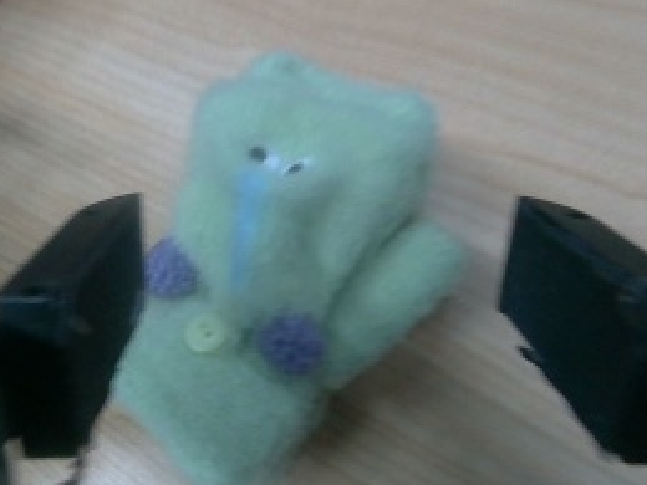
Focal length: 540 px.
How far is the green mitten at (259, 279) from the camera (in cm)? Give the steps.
True size ≈ 7.0 cm
Endpoints: (157, 245), (407, 330)
Size in pixels = √((407 − 157)² + (330 − 245)²) = 264 px
Depth = focal length × true size / size in pixels = 540 × 7.0 / 264 = 14.3 cm
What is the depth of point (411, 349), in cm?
16.2
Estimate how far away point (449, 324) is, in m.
0.163
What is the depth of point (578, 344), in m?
0.078
